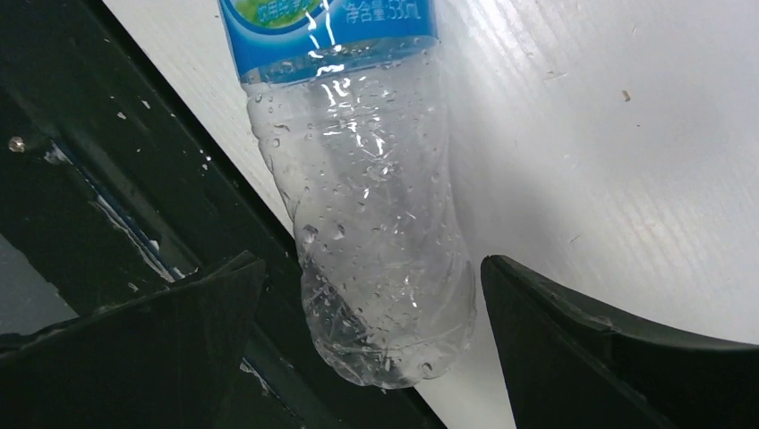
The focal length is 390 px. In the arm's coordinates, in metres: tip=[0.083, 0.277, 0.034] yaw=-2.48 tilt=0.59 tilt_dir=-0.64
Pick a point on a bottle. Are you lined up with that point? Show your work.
Bottle: at (336, 58)
Spot straight below the gripper: (370, 260)
Error right in the image: about -0.004 m
Error up in the image: about 0.070 m
Image right, in the arm's axes = (cos(yaw), sin(yaw)) = (cos(-2.48), sin(-2.48)) = (-0.789, -0.614)
Image up, in the arm's axes = (-sin(yaw), cos(yaw)) = (0.614, -0.789)
Move = error right * image right + error up * image up = -0.004 * (-0.789, -0.614) + 0.070 * (0.614, -0.789) = (0.046, -0.053) m
Goal = tip + move = (0.083, 0.277) + (0.046, -0.053) = (0.129, 0.224) m
Distance to move = sqrt(0.046^2 + (-0.053)^2) = 0.070 m
Lined up (within 0.02 m)? 0.070 >= 0.02, so no
